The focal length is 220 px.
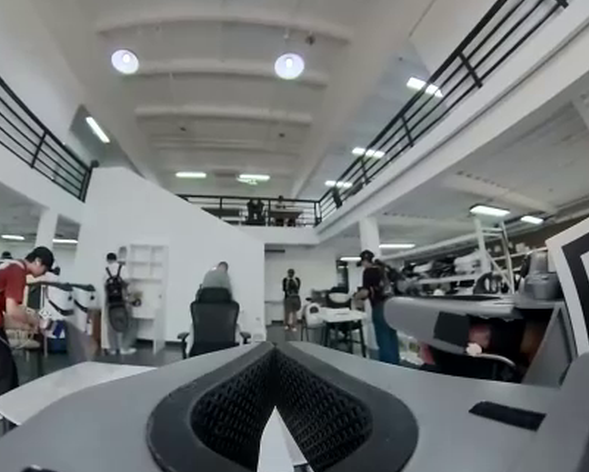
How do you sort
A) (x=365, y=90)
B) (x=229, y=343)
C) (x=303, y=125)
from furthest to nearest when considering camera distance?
(x=303, y=125) → (x=365, y=90) → (x=229, y=343)

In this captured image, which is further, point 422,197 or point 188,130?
point 188,130

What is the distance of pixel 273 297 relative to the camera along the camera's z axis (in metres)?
5.862

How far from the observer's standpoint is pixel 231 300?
2143 millimetres

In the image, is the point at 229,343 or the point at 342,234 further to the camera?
the point at 342,234

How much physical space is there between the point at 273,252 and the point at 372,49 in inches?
205.89

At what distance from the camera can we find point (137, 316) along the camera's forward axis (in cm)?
293.3

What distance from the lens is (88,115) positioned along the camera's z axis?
369.2 cm

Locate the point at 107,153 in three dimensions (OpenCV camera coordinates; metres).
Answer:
(-5.584, -2.535, 5.139)

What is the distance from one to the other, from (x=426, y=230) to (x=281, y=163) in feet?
17.162

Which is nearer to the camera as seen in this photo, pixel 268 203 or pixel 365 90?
pixel 365 90

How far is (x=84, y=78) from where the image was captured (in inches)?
105.11

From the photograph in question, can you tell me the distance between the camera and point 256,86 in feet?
15.517

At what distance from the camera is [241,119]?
5618 mm

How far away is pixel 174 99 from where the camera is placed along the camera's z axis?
4660 mm

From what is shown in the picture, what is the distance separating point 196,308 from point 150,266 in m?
2.062

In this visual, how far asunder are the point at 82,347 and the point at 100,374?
0.801 m

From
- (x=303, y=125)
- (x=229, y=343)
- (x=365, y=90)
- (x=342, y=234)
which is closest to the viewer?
(x=229, y=343)

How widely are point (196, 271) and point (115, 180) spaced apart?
8.386 feet

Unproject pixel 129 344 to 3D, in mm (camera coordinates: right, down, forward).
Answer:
(-2563, 1757, 2758)

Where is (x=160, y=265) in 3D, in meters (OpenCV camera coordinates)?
(-2.318, 0.523, 3.443)

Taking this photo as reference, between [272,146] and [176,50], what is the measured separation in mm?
3923

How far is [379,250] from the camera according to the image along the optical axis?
12.072 ft
